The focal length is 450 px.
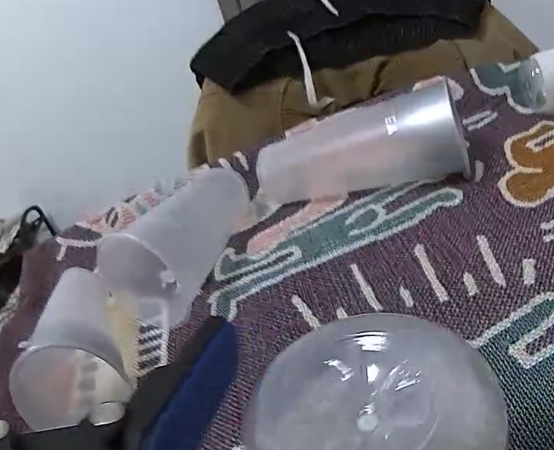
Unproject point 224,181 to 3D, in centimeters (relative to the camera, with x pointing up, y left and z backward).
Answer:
(4.0, 5.0, -42.5)

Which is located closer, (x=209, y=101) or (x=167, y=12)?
(x=209, y=101)

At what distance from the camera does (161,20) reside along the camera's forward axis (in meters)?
1.498

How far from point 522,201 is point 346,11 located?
45.8 cm

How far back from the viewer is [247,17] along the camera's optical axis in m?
0.665

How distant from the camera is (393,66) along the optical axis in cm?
63.8

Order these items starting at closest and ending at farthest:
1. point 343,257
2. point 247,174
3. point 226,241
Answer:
point 343,257
point 226,241
point 247,174

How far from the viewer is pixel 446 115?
31.5 centimetres

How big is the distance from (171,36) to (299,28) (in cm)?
106.4

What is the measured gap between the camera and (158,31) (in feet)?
4.973

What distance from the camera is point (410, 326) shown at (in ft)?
0.325

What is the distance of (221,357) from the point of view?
106 millimetres

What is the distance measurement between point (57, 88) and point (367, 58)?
1389 mm

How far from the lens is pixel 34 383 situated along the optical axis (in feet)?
0.804

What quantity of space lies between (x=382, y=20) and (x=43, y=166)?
1574 millimetres

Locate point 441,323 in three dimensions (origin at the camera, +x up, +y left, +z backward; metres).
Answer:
(-0.060, -0.096, -0.250)

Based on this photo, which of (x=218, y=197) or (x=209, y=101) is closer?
(x=218, y=197)

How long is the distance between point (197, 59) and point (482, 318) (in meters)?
0.572

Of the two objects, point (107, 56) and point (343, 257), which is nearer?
point (343, 257)

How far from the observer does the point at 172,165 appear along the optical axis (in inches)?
70.33

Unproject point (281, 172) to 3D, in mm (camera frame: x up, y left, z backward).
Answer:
(47, -4, -407)

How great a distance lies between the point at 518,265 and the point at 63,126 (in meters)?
1.762

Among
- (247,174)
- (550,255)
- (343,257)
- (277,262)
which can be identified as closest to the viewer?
(550,255)
